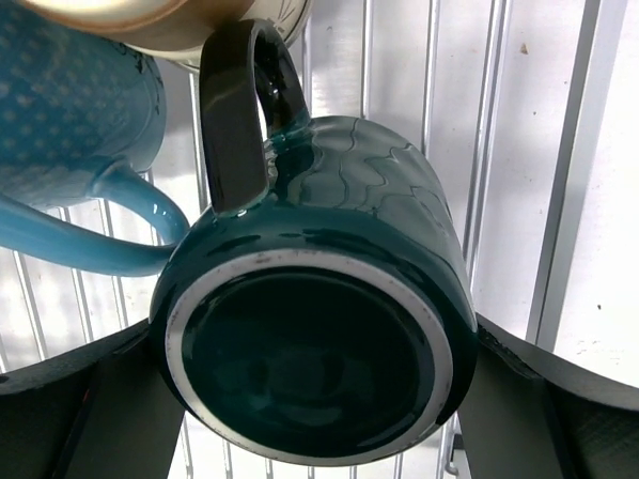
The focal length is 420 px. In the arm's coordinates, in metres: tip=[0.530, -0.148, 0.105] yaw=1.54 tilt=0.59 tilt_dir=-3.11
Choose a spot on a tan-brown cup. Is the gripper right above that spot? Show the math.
Tan-brown cup: at (160, 20)
Spot straight below the gripper: (323, 309)
Offset right in the picture ~ -0.034 m
Offset up in the picture ~ 0.084 m
Picture right, in the arm's axes = (cos(yaw), sin(yaw)) = (cos(1.54), sin(1.54)) = (0.031, 1.000)
Picture up, in the arm's axes = (-sin(yaw), cos(yaw)) = (-1.000, 0.031)
Move = offset right * picture right + offset up * picture up = -0.034 * (0.031, 1.000) + 0.084 * (-1.000, 0.031) = (-0.085, -0.031) m
Goal = tip + move = (0.530, -0.148) + (-0.085, -0.031) = (0.445, -0.179) m
Length of the move = sqrt((-0.085)**2 + (-0.031)**2) = 0.090 m
Lined up (within 0.02 m)? 0.090 >= 0.02, so no
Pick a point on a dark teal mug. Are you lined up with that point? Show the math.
Dark teal mug: at (321, 353)
Spot straight below the gripper: (323, 309)
Offset right in the picture ~ 0.005 m
Offset up in the picture ~ 0.012 m, ignoring height (the point only appears below the landing spot because of the viewpoint)
Picture right, in the arm's axes = (cos(yaw), sin(yaw)) = (cos(1.54), sin(1.54)) = (0.031, 1.000)
Picture up, in the arm's axes = (-sin(yaw), cos(yaw)) = (-1.000, 0.031)
Move = offset right * picture right + offset up * picture up = 0.005 * (0.031, 1.000) + 0.012 * (-1.000, 0.031) = (-0.012, 0.005) m
Goal = tip + move = (0.530, -0.148) + (-0.012, 0.005) = (0.518, -0.143) m
Length of the move = sqrt((-0.012)**2 + 0.005**2) = 0.013 m
Lined up (within 0.02 m)? 0.013 < 0.02, so yes
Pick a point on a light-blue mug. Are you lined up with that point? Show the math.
Light-blue mug: at (63, 108)
Spot straight below the gripper: (323, 309)
Offset right in the picture ~ -0.074 m
Offset up in the picture ~ 0.066 m
Picture right, in the arm's axes = (cos(yaw), sin(yaw)) = (cos(1.54), sin(1.54)) = (0.031, 1.000)
Picture up, in the arm's axes = (-sin(yaw), cos(yaw)) = (-1.000, 0.031)
Move = offset right * picture right + offset up * picture up = -0.074 * (0.031, 1.000) + 0.066 * (-1.000, 0.031) = (-0.068, -0.072) m
Goal = tip + move = (0.530, -0.148) + (-0.068, -0.072) = (0.462, -0.220) m
Length of the move = sqrt((-0.068)**2 + (-0.072)**2) = 0.099 m
Lined up (within 0.02 m)? 0.099 >= 0.02, so no
